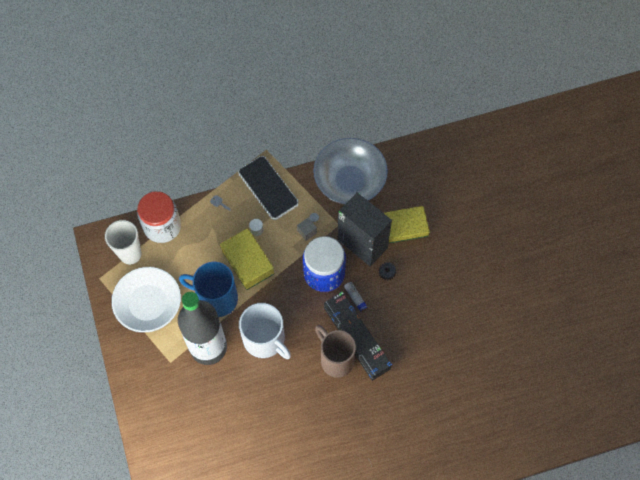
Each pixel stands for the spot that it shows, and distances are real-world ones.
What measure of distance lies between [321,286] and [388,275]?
5.69 inches

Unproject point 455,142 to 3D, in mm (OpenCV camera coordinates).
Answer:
(300, -216, 2245)

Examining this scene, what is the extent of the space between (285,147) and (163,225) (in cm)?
115.5

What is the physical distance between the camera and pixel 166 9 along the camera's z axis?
11.108 ft

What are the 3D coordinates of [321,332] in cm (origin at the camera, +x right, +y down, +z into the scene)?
(0.3, 18.2, 199.0)

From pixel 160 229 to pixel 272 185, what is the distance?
0.269 m

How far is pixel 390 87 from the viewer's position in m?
3.266

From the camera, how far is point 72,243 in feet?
10.067

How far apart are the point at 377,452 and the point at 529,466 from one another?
0.297 metres

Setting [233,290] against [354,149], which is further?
[354,149]

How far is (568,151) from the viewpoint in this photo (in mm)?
2234

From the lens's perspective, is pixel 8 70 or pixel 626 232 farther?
pixel 8 70

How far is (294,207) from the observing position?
217.9 centimetres

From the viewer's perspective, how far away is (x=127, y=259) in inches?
82.81

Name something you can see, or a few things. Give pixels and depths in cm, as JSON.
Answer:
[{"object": "jar", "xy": [159, 217], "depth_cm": 207.0}, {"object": "cup", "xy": [123, 239], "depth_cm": 212.5}]

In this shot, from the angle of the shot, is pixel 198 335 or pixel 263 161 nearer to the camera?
pixel 198 335

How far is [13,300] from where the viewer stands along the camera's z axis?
3001mm

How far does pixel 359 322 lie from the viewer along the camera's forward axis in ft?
6.719
